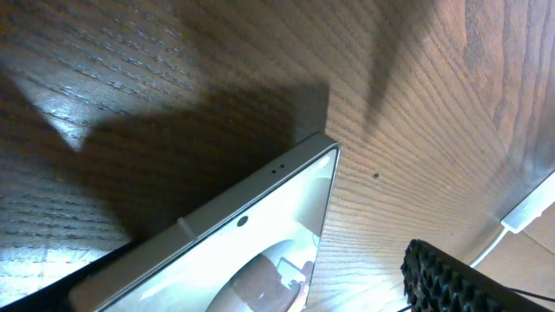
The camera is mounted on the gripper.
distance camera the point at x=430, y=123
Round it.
15 centimeters.
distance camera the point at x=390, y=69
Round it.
10 centimeters.
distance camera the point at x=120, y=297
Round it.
6 centimeters.
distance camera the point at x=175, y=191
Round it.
9 centimeters.
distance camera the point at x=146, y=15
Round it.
6 centimeters.
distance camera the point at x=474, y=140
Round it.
19 centimeters.
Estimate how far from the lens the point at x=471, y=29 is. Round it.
12 centimeters.
